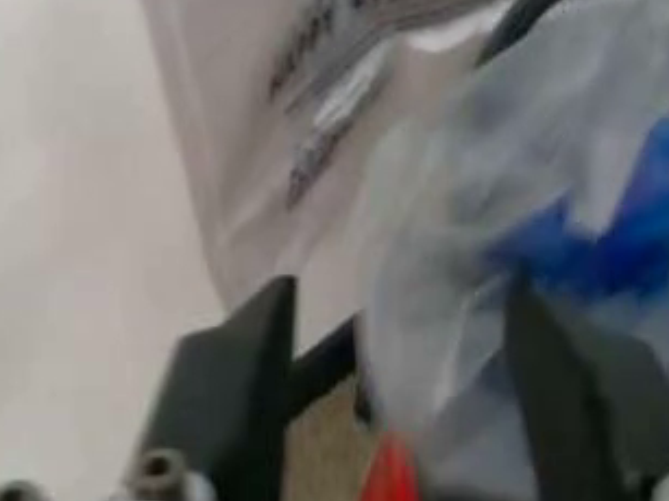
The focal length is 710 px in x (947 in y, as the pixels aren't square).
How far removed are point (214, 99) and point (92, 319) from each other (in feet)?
0.591

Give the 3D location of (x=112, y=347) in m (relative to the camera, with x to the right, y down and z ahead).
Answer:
(-0.167, 0.055, 0.529)

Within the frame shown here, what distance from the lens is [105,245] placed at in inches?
19.20

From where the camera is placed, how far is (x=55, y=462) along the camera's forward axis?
1.800ft

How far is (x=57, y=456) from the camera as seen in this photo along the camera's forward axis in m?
0.548

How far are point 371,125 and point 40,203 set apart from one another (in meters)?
0.231

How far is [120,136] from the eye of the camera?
45.8 centimetres

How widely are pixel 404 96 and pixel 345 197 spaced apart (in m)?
0.071

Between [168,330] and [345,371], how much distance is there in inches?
7.62

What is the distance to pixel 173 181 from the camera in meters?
0.492

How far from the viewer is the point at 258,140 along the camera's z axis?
449 millimetres

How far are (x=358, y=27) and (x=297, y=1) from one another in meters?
0.065

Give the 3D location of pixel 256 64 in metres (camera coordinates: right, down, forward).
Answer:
(-0.046, -0.082, 0.428)

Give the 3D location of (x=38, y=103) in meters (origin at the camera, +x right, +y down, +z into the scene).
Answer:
(-0.174, -0.064, 0.423)

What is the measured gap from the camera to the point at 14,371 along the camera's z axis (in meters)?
0.493

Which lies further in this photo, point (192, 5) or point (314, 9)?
point (314, 9)

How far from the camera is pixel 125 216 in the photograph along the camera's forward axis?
19.15 inches

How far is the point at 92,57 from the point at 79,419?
22.4cm

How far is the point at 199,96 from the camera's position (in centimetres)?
39.4

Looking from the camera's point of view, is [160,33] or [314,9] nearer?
[160,33]
